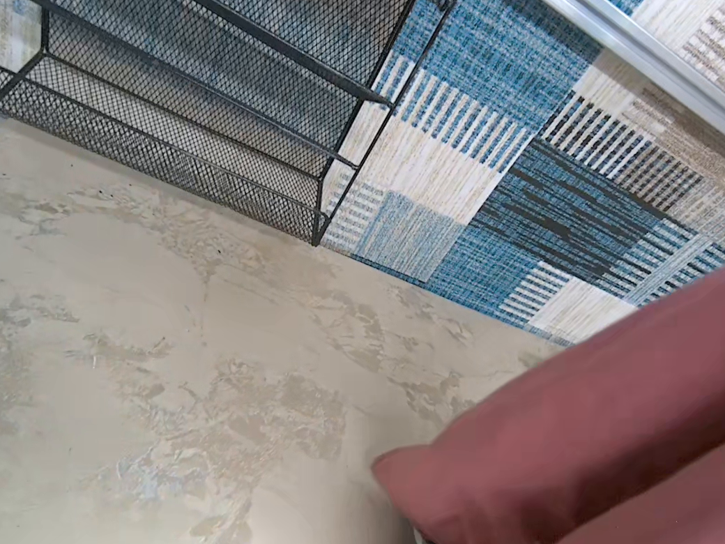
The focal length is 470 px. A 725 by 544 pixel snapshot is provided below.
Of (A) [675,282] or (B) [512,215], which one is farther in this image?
(A) [675,282]

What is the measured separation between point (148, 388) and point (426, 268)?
1.442 feet

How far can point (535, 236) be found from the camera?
704mm

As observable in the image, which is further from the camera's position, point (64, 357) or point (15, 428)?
point (64, 357)

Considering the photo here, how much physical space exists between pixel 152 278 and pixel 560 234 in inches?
22.01

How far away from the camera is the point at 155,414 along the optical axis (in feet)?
1.302

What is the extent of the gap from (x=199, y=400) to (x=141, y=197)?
26.1cm

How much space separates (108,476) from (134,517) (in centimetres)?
3.6

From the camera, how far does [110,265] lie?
47.7cm

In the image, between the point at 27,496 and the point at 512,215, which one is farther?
the point at 512,215

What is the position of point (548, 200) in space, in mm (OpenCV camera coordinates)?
(261, -91, 667)

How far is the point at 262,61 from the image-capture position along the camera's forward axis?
0.531 metres

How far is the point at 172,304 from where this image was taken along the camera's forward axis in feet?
1.578

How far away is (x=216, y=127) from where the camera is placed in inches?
22.38

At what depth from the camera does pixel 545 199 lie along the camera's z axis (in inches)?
26.25

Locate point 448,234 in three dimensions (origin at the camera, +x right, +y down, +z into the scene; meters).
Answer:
(0.125, -0.049, 0.694)

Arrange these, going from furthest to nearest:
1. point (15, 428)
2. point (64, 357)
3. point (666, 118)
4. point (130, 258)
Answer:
1. point (666, 118)
2. point (130, 258)
3. point (64, 357)
4. point (15, 428)

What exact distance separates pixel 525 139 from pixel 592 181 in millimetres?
122

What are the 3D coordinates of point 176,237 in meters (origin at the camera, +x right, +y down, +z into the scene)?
(-0.215, -0.035, 0.544)

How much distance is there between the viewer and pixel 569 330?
2.714ft

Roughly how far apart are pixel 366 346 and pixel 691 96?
0.452 m

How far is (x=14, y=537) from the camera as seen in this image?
0.297 metres

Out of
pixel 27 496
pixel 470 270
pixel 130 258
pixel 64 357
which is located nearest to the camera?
pixel 27 496
